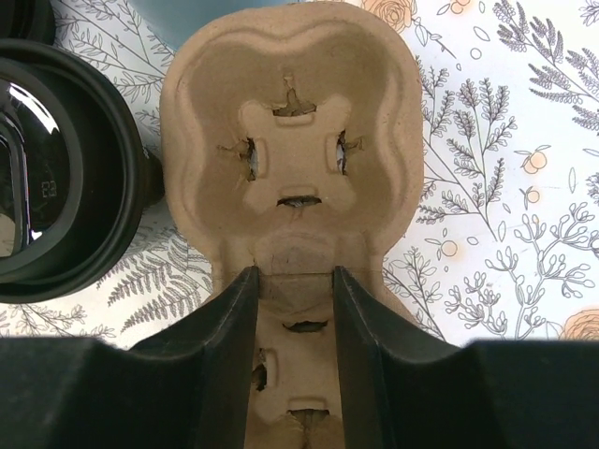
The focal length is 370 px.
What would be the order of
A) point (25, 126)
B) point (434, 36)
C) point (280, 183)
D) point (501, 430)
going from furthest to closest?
point (434, 36) → point (280, 183) → point (25, 126) → point (501, 430)

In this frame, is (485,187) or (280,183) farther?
(485,187)

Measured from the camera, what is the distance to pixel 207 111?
6.37 inches

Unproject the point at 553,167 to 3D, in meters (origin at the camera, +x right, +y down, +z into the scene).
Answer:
(0.143, -0.034, 0.205)

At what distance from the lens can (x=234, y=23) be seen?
14.6 cm

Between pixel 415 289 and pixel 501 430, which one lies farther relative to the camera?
pixel 415 289

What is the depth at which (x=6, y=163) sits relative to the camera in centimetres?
11.4

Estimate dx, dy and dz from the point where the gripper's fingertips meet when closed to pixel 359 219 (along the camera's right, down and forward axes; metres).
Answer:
(0.028, -0.023, 0.012)

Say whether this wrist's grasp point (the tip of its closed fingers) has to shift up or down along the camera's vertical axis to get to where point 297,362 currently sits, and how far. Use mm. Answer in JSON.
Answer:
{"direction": "down", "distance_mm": 50}

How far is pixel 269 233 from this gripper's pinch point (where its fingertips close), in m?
0.02

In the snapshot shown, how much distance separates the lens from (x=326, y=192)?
185 mm

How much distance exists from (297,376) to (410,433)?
149 mm

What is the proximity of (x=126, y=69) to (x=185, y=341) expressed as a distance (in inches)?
8.01

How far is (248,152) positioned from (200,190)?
0.04 meters

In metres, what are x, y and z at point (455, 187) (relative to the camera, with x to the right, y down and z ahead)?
(0.088, -0.023, 0.208)

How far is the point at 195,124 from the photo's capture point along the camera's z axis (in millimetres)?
153

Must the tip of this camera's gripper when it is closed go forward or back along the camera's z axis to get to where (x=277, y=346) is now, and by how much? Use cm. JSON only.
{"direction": "forward", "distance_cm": 4.0}

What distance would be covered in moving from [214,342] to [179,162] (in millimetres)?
98

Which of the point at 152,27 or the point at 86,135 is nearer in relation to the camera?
the point at 86,135

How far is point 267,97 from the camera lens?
17.7cm

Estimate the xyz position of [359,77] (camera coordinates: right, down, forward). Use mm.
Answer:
(26, -66, 159)

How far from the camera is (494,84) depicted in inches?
8.09

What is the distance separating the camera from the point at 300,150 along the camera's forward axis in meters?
0.19

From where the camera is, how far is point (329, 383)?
0.19 m

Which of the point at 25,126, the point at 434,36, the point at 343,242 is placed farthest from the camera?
the point at 434,36

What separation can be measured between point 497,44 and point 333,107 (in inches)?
4.22
